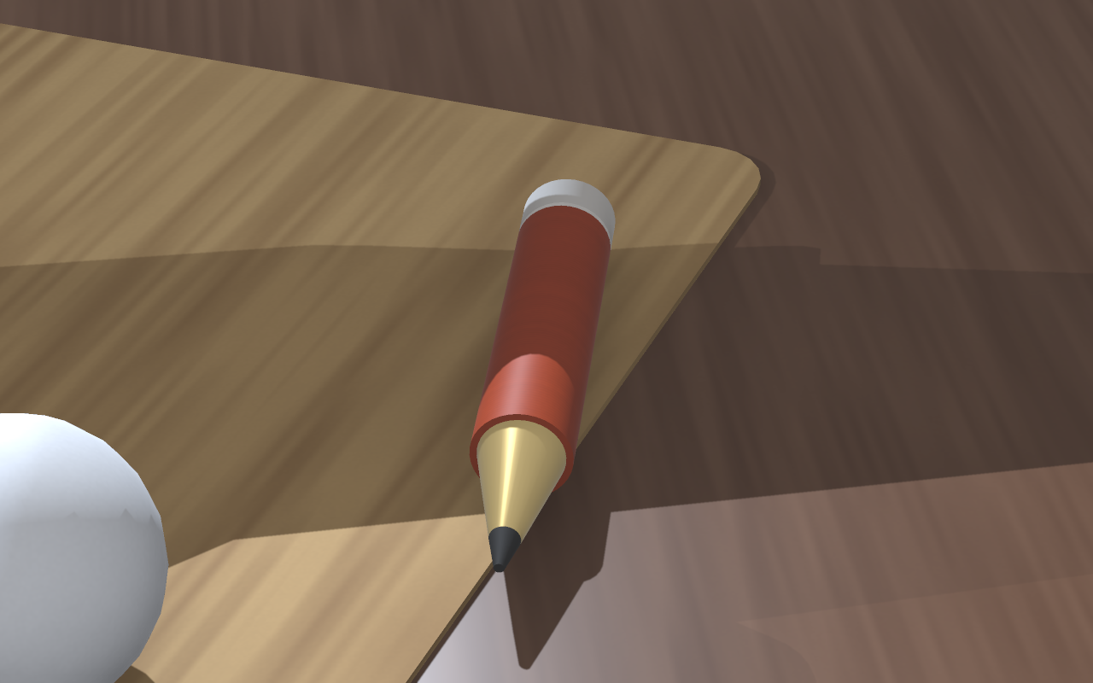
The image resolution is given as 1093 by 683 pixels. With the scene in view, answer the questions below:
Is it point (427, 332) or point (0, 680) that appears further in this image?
point (427, 332)

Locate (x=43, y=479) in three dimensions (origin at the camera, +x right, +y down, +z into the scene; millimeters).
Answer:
(-67, 18, 354)

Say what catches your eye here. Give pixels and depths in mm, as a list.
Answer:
- marker [540, 359]: 414 mm

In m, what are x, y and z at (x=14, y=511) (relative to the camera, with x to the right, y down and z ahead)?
(-0.070, 0.022, 0.351)

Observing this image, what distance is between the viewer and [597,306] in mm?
437

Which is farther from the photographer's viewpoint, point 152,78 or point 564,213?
point 152,78

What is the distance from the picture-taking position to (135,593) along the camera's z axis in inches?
14.16

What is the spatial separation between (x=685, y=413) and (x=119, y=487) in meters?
0.105

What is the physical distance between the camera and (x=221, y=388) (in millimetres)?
440

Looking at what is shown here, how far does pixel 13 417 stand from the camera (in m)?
0.366

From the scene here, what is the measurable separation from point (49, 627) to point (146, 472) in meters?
0.073

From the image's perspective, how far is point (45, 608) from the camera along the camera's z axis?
350 mm

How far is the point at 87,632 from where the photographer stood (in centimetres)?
35.5

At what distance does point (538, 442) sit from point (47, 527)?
0.082 m

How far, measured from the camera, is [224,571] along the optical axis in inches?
15.76

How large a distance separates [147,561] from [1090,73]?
23.3 cm

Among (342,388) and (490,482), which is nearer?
(490,482)

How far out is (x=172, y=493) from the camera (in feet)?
1.369
